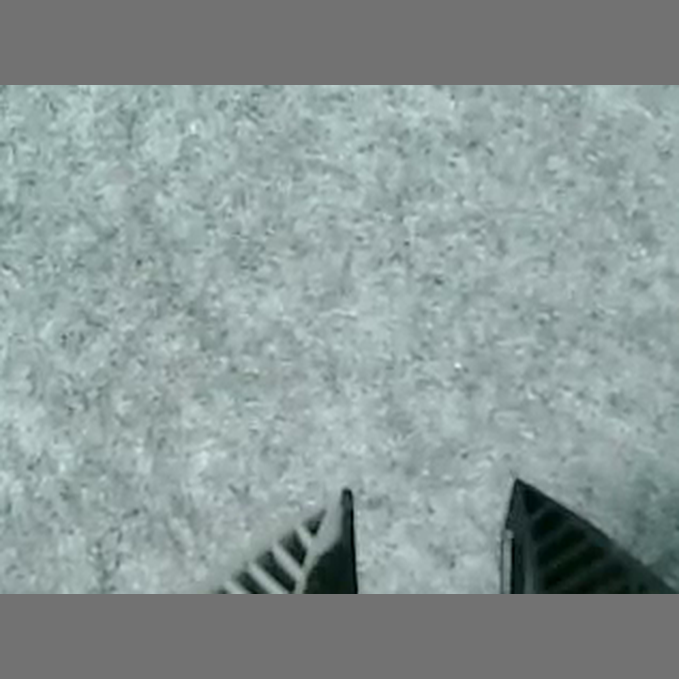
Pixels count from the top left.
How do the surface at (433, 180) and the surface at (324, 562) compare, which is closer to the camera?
The surface at (324, 562).
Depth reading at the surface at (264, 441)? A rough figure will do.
~17 centimeters.
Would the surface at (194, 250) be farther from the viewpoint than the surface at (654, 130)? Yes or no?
Yes.
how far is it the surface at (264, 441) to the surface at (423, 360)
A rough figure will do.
~3 centimeters.
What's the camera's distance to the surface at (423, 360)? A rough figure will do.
~16 centimeters.
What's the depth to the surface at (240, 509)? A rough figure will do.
~16 centimeters.
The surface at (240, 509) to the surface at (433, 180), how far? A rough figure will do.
~6 centimeters.
